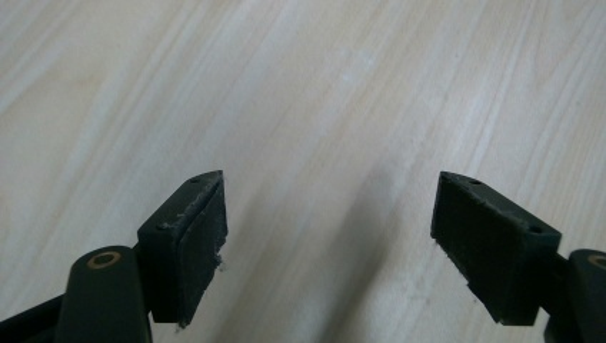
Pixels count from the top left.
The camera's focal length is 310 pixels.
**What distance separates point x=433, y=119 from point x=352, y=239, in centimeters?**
6.3

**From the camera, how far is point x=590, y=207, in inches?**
5.3

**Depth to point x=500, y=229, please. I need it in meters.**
0.071

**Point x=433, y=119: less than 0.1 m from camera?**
No

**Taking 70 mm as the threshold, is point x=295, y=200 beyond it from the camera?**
Yes

